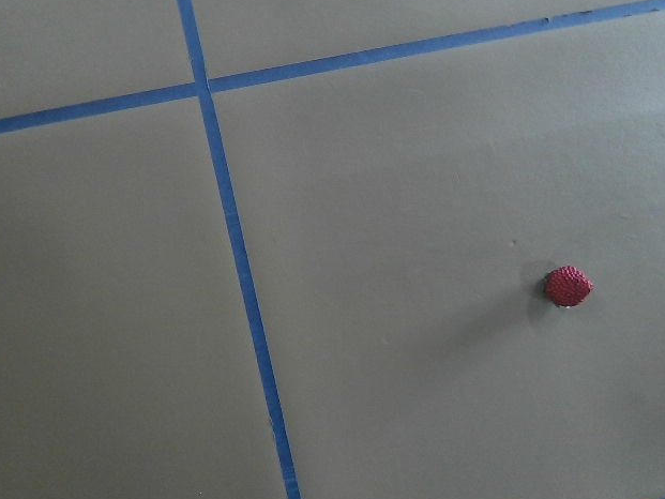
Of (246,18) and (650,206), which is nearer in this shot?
(246,18)

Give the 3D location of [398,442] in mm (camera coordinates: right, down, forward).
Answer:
(50, 146, 376)

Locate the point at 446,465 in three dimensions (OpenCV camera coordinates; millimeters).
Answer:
(87, 165, 379)

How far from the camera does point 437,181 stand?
373mm

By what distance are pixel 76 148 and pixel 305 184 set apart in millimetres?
163

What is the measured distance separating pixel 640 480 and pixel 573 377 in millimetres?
102

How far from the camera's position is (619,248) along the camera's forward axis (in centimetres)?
38.6

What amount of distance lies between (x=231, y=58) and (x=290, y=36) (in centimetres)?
4.5

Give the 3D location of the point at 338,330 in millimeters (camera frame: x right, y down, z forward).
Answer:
(5, 60, 370)

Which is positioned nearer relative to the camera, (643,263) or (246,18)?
(246,18)

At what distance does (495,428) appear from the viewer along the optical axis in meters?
0.382

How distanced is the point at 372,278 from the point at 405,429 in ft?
0.386

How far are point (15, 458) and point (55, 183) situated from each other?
0.199 meters

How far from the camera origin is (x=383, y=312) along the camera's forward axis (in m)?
0.373

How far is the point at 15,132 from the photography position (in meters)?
0.347

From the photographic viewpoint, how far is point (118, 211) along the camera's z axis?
355 mm

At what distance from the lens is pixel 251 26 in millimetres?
359

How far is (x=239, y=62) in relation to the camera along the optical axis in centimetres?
35.9

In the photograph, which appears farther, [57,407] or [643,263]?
[643,263]

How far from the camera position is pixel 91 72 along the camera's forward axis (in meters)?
0.351

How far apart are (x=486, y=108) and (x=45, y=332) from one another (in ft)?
1.181
